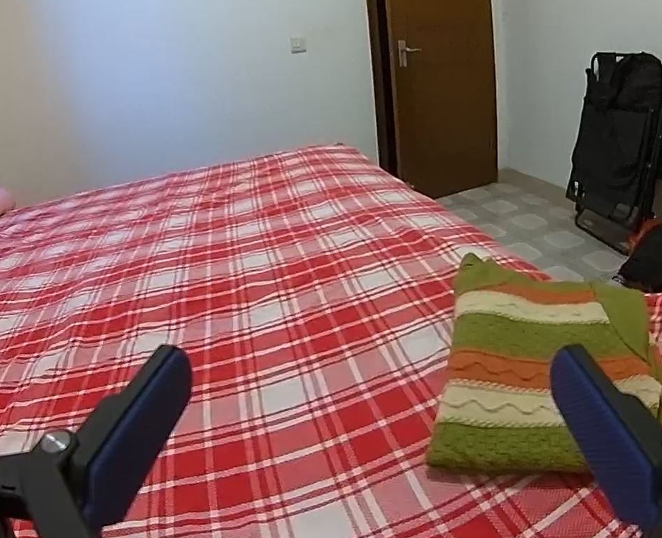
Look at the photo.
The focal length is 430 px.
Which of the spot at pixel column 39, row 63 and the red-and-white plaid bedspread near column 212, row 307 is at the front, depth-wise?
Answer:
The red-and-white plaid bedspread near column 212, row 307
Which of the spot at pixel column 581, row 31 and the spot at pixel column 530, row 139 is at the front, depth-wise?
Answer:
The spot at pixel column 581, row 31
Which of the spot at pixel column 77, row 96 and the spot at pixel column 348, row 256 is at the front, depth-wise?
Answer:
The spot at pixel column 348, row 256
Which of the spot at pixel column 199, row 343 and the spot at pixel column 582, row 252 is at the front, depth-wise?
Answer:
The spot at pixel column 199, row 343
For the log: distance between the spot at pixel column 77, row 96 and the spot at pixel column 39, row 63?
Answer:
0.32m
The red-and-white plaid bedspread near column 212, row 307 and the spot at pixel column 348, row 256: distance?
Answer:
0.23m
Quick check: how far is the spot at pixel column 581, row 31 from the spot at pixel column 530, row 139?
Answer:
0.84m
